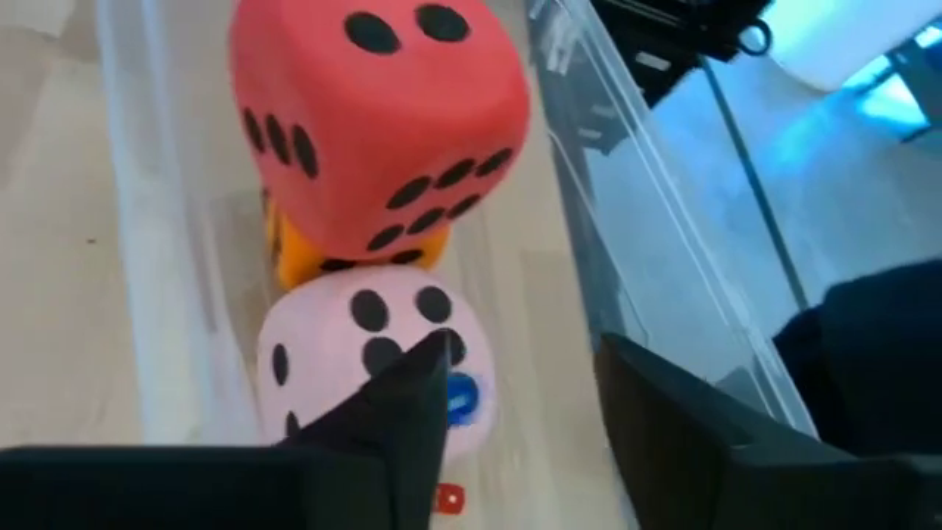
Relative to the camera, is the red die near (380,81) closer or farther than the orange die near (302,264)?
[1] farther
[2] closer

2

Would the fingertips stop short of being level with the pale pink die near (342,326) if the gripper moved 6 inches the way it points?
[1] Yes
[2] No

2

Down or up: in the picture, where is the orange die near (302,264) compared with the red die near (380,81)?
[1] up
[2] down

2

As seen in the frame, on which horizontal side of the red die near (380,81) are the fingertips?
[1] right
[2] left

1

